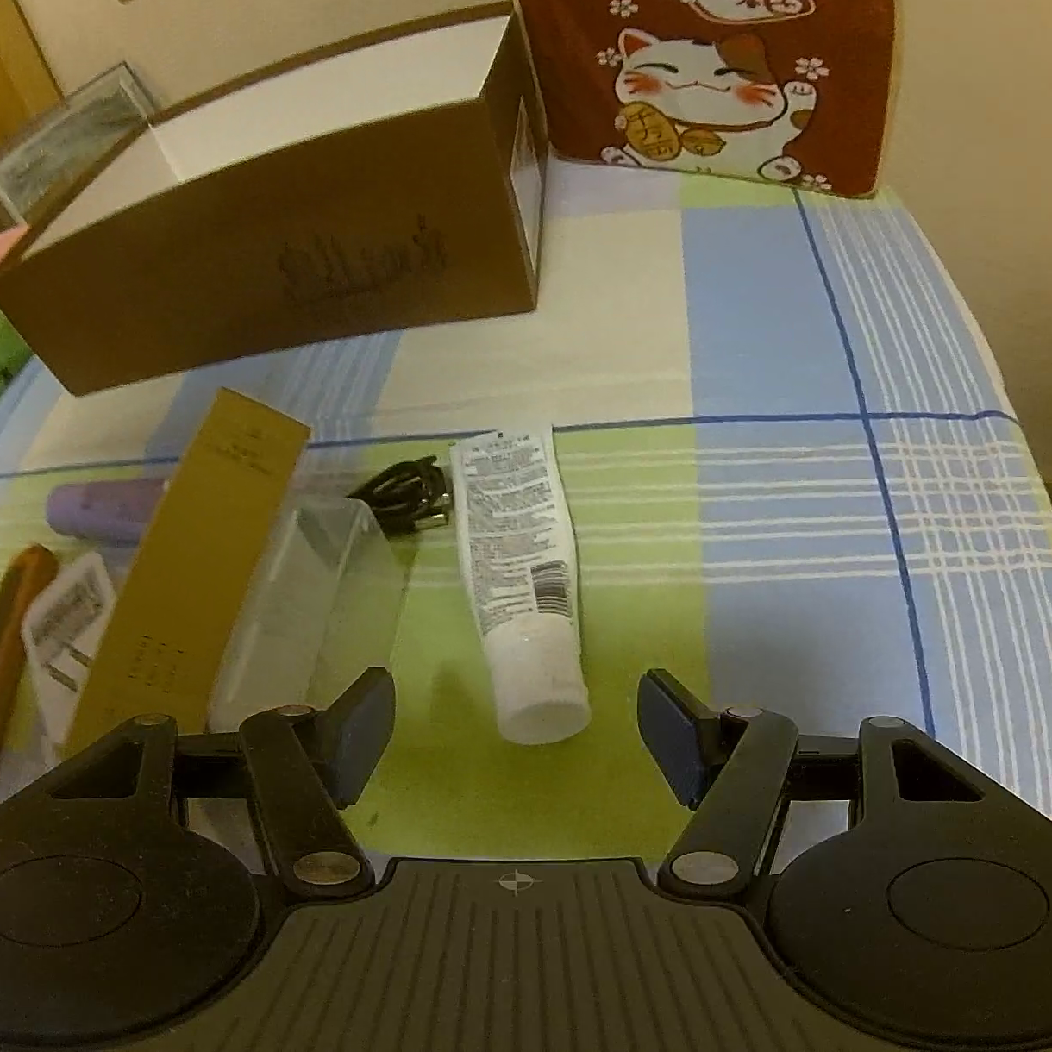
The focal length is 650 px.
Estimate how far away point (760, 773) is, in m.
0.075
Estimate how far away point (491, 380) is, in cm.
29.5
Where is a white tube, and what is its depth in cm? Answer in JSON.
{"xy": [522, 579], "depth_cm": 21.4}
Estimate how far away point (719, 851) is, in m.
0.060
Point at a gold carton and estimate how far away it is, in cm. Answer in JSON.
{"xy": [198, 570], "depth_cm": 17.2}
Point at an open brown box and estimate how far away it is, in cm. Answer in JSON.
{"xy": [276, 268], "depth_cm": 29.3}
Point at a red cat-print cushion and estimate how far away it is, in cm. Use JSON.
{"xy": [716, 53], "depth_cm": 28.9}
